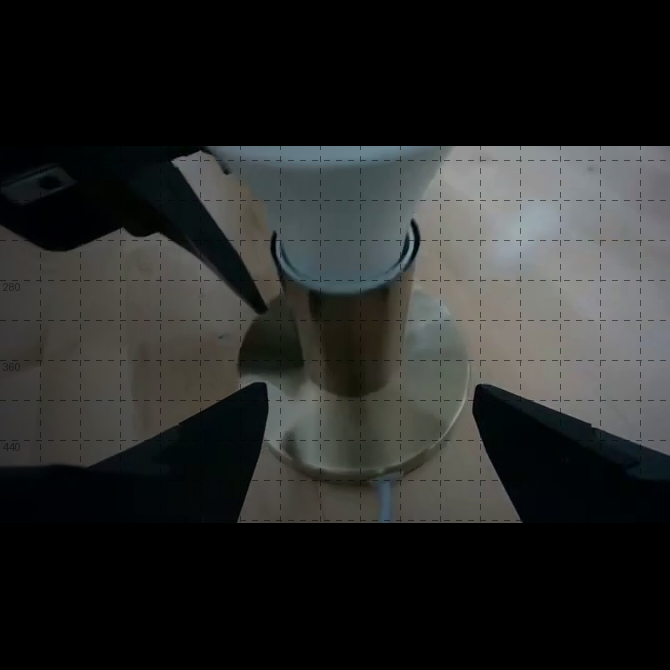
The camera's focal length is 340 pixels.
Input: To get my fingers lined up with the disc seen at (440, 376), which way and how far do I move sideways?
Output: To line the gripper up with the disc seen at (440, 376), it needs to move 3.5 cm right.
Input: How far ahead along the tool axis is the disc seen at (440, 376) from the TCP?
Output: The forward distance from the fingertips along the approach axis to the disc seen at (440, 376) is 3.9 cm.
